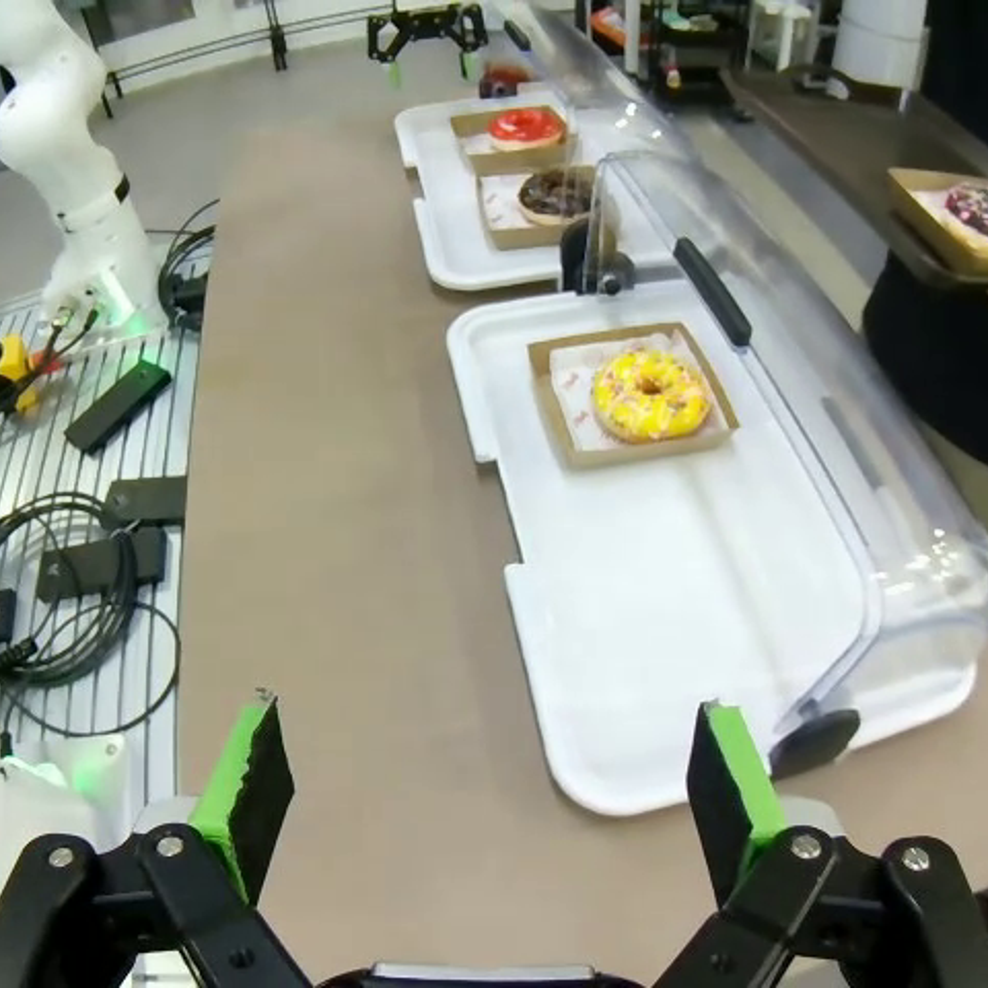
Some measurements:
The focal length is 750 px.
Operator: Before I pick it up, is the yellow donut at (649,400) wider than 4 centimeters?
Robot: Yes
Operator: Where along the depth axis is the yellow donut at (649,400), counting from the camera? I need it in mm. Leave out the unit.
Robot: 574
